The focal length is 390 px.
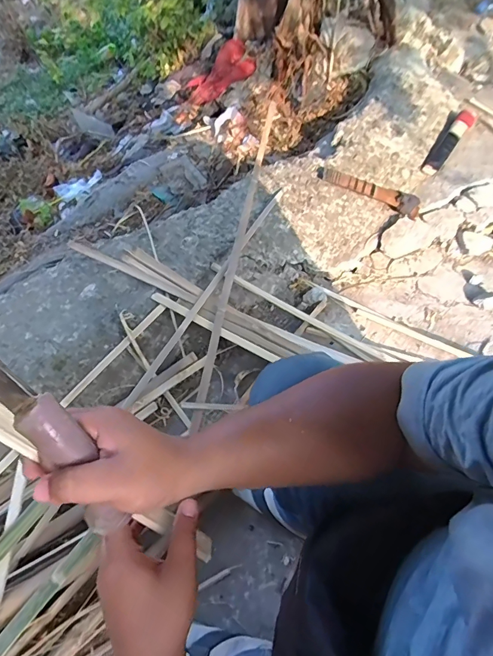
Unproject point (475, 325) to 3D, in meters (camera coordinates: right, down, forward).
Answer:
(0.638, -0.008, 1.090)

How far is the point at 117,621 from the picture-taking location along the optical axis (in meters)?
0.32

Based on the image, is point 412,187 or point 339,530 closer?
point 339,530

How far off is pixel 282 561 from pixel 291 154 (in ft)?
4.50

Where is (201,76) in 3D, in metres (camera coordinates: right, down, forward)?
(-0.249, -1.395, 2.167)

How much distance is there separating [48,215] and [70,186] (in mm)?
211

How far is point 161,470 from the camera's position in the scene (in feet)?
0.98

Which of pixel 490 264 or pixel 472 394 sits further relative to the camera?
pixel 490 264

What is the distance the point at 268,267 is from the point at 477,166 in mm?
946

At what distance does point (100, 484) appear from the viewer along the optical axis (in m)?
0.27

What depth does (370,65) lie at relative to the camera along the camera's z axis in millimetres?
1842

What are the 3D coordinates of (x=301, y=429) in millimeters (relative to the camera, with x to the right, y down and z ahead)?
(48, 90, 345)

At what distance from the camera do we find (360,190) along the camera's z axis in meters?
1.21

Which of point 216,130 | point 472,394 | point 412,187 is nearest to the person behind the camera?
point 472,394

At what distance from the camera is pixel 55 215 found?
67.07 inches

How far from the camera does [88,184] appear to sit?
181.0cm

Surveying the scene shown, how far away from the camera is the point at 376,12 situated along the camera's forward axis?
213.7 cm

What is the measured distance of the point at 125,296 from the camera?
977 millimetres

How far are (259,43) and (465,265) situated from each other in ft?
5.46

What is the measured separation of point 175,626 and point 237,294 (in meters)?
0.84

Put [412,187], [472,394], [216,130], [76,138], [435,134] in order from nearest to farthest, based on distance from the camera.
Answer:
[472,394] < [412,187] < [435,134] < [216,130] < [76,138]

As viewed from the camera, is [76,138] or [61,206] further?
[76,138]

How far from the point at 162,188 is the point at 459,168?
1.10 m
